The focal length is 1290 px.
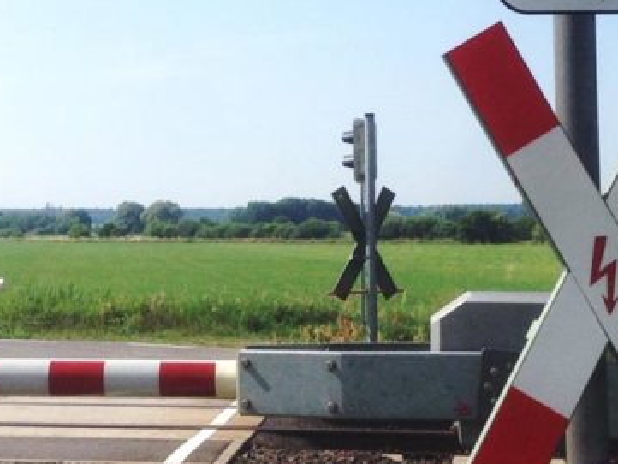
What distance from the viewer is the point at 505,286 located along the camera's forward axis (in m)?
34.7

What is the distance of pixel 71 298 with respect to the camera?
25.0 meters

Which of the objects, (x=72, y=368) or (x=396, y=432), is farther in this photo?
(x=396, y=432)

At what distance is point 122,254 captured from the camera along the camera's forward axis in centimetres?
7022

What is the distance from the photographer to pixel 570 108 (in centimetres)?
299

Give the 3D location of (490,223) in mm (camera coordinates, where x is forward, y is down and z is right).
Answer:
(67758, -477, 9199)

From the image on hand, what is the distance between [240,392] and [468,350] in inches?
24.5

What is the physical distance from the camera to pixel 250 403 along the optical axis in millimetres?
3519

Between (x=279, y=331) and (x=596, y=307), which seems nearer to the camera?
(x=596, y=307)

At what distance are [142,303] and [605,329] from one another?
21.9 metres

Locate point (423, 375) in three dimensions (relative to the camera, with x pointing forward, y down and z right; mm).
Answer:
(3328, 360, 283)

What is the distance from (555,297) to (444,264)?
152 feet

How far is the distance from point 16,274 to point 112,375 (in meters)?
43.7

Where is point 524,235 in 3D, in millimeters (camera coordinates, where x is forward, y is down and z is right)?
(72091, 139, 11602)

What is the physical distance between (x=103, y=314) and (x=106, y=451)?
1428 centimetres

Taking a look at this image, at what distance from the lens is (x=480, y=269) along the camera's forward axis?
45593mm

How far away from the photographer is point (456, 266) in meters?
47.8

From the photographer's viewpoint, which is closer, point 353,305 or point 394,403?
point 394,403

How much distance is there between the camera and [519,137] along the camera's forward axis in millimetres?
2859

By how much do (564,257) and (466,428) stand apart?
0.79 meters

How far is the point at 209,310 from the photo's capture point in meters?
23.9

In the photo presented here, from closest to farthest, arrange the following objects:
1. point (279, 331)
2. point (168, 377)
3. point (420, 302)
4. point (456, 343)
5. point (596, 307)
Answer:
point (596, 307) → point (456, 343) → point (168, 377) → point (279, 331) → point (420, 302)

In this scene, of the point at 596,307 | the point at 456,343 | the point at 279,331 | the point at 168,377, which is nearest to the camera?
the point at 596,307
